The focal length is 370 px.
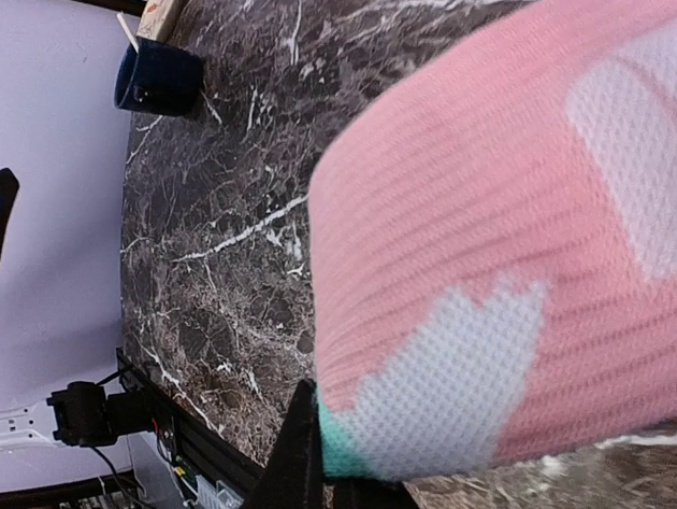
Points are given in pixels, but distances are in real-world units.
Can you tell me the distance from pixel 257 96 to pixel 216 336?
0.225 meters

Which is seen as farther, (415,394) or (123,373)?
(123,373)

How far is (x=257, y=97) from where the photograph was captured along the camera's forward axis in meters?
0.299

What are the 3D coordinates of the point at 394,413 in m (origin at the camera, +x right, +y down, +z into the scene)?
(0.009, 0.026, 0.055)

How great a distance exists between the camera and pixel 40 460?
46.4 cm

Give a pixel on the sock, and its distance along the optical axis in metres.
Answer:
(498, 191), 0.060 metres

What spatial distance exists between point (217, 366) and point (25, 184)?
1.716 feet

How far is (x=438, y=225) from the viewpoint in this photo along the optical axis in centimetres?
6.3

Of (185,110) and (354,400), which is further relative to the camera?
(185,110)

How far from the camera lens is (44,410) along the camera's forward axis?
0.333 meters

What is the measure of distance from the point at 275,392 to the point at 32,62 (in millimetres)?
737

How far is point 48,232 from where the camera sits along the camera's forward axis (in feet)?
1.716

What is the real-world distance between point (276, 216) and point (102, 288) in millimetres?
528

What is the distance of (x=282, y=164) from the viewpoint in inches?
10.69

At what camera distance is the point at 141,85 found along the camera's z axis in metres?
0.321

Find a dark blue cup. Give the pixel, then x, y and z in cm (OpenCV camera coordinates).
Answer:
(159,78), at (-19.2, -19.1, 33.5)

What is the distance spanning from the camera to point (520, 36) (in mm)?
66

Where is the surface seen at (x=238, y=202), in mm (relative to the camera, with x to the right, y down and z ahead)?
(-88, -45, 312)

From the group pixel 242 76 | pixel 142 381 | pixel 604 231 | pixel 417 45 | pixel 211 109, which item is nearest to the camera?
pixel 604 231
